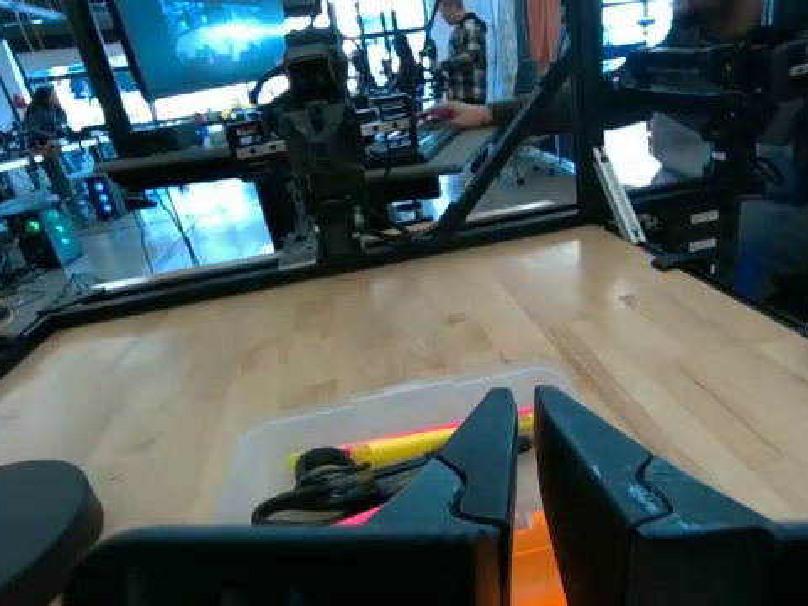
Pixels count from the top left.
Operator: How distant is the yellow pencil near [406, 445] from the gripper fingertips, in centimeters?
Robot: Around 25 cm to the yellow pencil near [406, 445].
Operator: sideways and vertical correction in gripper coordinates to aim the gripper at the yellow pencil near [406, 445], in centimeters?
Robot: Shift 5 cm to the left and 15 cm down.
